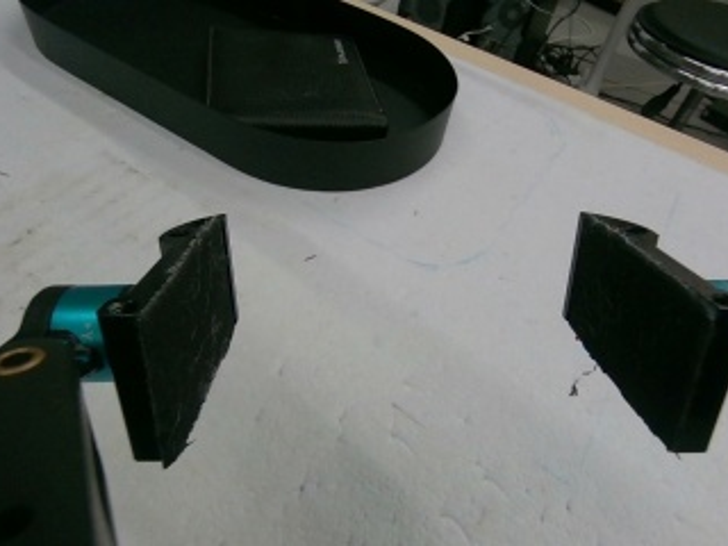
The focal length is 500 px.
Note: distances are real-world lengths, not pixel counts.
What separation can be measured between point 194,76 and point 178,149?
0.250 feet

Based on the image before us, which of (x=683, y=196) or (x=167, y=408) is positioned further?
(x=683, y=196)

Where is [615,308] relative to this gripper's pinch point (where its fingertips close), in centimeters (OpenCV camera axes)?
(4.0, 0.0, -1.8)

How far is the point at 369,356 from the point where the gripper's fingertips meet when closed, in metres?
0.081

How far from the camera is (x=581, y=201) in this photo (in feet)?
0.890

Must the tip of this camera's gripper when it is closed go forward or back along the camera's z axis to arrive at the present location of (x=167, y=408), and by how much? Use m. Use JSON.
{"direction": "back", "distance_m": 0.035}

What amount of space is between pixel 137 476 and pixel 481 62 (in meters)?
0.388

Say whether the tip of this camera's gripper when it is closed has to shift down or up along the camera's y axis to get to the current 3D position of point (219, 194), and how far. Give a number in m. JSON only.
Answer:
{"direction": "up", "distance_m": 0.044}

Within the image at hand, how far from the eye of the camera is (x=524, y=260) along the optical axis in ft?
0.769

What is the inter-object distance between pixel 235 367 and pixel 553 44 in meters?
2.017

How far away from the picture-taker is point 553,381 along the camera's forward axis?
0.192 meters

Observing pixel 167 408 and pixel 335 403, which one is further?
pixel 335 403

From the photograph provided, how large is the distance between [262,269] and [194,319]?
123 millimetres

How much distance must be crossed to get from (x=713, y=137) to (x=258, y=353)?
1950 millimetres

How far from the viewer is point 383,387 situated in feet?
0.594

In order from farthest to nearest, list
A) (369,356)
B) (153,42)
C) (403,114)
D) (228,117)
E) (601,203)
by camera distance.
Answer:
(153,42) → (403,114) → (601,203) → (228,117) → (369,356)

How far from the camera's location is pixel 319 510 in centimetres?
15.0

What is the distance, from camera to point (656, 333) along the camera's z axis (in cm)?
8.3

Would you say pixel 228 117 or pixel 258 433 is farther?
pixel 228 117

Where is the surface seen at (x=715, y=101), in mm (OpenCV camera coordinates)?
(1220, -597, 1709)

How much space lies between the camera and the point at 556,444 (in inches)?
6.87

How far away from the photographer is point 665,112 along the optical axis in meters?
0.942

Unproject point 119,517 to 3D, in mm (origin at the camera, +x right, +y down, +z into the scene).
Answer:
(-71, 71, 142)

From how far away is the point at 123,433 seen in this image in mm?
159

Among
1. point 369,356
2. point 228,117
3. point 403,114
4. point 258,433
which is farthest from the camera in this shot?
point 403,114

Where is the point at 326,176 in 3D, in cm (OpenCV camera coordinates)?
(-1.8, -4.7, 24.2)

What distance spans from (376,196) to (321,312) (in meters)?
0.079
